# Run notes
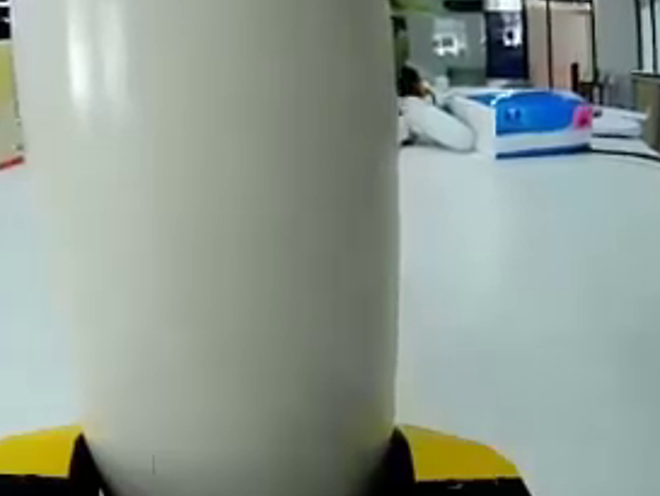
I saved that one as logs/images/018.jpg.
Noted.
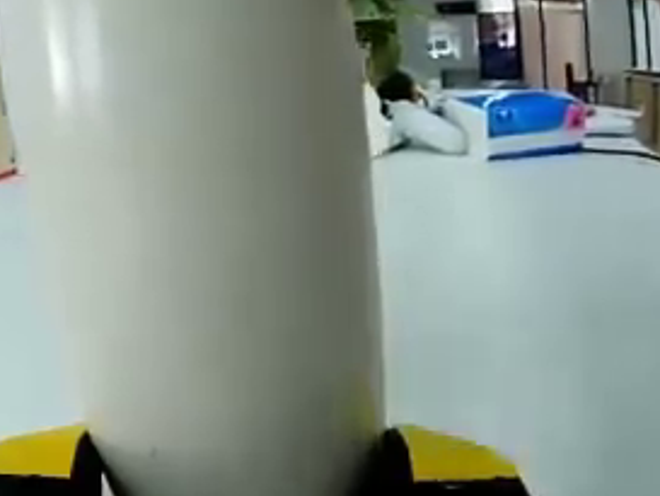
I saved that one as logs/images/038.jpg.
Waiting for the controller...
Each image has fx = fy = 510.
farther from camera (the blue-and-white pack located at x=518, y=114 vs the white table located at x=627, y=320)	The blue-and-white pack
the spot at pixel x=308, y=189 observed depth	0.074m
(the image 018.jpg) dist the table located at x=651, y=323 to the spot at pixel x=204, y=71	0.223m
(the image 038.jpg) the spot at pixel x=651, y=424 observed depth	0.116m
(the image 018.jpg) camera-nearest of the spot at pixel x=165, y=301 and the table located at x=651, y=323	The spot at pixel x=165, y=301
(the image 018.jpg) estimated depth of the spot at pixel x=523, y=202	0.393m
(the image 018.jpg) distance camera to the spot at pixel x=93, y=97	0.061m
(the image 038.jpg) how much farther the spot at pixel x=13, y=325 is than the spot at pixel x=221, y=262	0.132m
